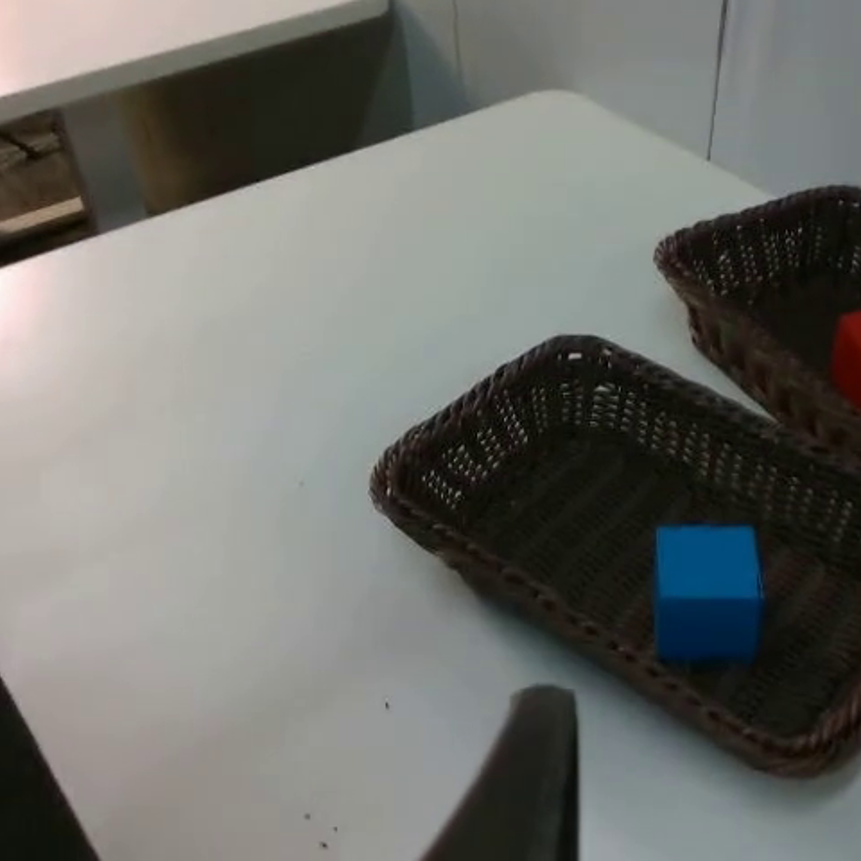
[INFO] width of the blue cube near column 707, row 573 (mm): 51
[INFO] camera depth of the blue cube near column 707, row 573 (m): 0.541
